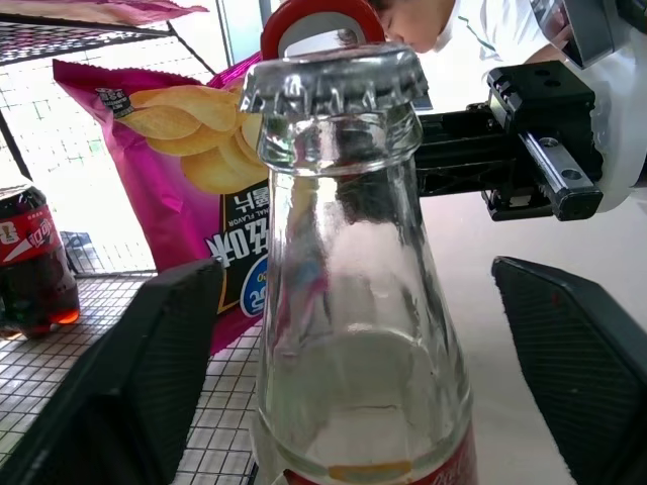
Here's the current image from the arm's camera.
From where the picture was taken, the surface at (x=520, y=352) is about 3.4 inches away.
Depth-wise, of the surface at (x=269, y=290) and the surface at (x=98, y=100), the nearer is the surface at (x=269, y=290).
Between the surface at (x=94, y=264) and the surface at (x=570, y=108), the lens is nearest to the surface at (x=570, y=108).
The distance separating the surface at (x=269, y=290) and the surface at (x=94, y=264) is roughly 16.2 inches.
